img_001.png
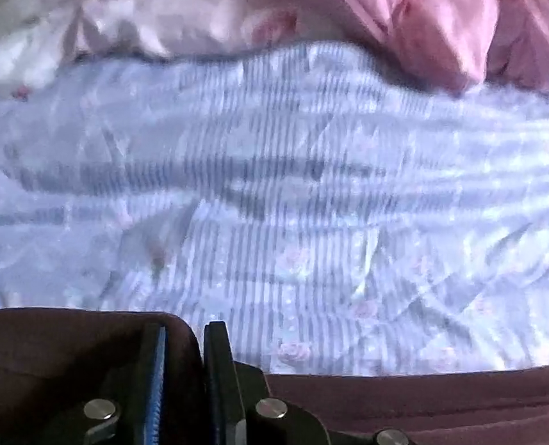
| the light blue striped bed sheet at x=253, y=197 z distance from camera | 34 cm |
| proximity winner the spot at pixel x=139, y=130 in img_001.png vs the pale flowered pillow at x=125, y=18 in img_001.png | the spot at pixel x=139, y=130 in img_001.png |
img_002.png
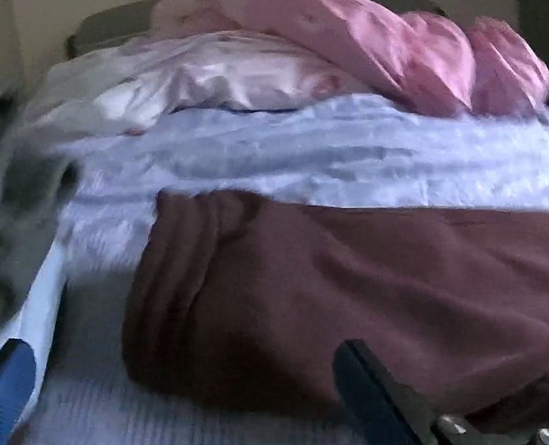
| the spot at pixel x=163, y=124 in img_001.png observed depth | 37 cm |
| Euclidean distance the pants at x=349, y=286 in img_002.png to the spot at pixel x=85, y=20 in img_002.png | 197 cm |
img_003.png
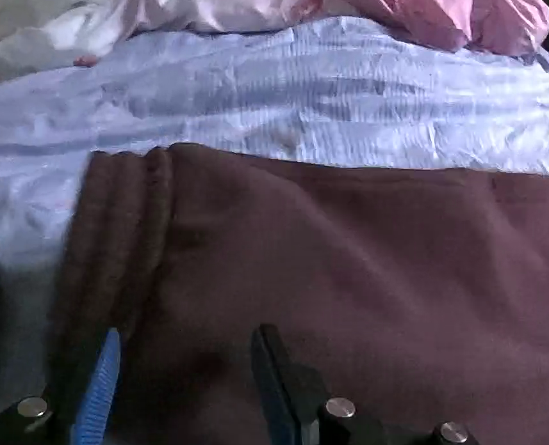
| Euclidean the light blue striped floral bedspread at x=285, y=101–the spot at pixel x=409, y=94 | 15 cm |
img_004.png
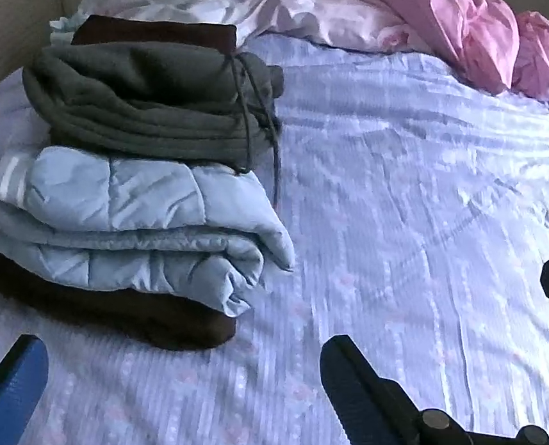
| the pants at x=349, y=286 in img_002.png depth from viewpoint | 26 cm |
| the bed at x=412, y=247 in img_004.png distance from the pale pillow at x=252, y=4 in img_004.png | 64 cm |
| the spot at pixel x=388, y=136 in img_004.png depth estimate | 63 cm |
